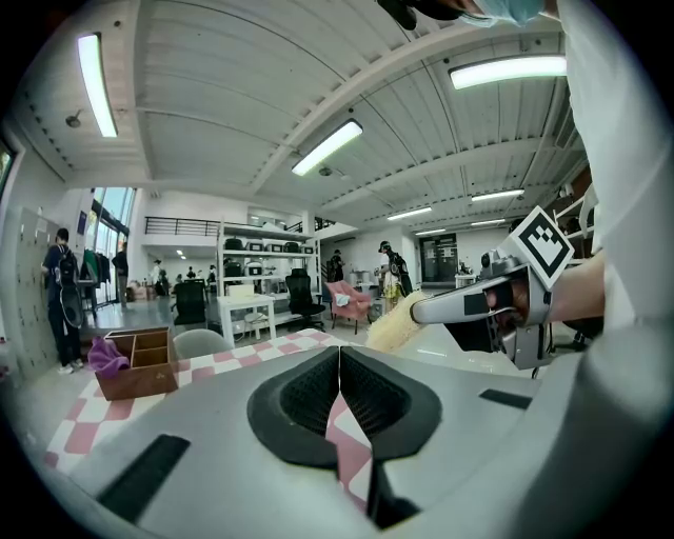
### quick q: the scrubber at pixel [396, 328] under 0.4 feet from the cam? Reply YES or NO.
NO.

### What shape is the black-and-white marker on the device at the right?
A square, tilted onto its corner

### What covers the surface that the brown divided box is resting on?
It is covered with a pink and white checked pattern.

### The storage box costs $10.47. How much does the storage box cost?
The storage box costs $10.47.

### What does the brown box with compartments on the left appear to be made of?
It appears to be made of wood.

### does the spot at [414, 152] sit closer to the lens than the spot at [318, 155] does
Reply YES or NO.
NO.

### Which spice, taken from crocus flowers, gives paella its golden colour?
Saffron

### Are the camera and the spot at [462, 184] less than 7 feet apart? Reply YES or NO.
NO.

### Camera-to-spot at [415, 151] range in feet?
It's roughly 6.7 feet from the lens.

